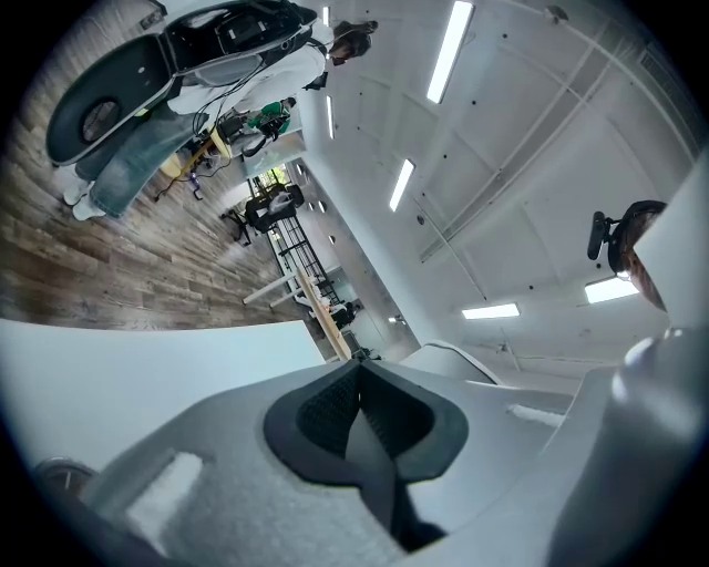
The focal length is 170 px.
<question>Is the point at x=247, y=347 more than 0.4 ft from where the picture was taken? True or false?</question>
<answer>true</answer>
<question>Is the point at x=441, y=261 more than 20 ft from where the picture was taken? True or false?</question>
<answer>false</answer>
<question>Is the point at x=284, y=192 more than 4 ft from where the picture was taken? True or false?</question>
<answer>true</answer>
<question>Is the point at x=408, y=181 more than 4 ft from where the picture was taken? True or false?</question>
<answer>true</answer>
<question>Is the point at x=449, y=336 more than 10 ft from where the picture was taken? True or false?</question>
<answer>true</answer>
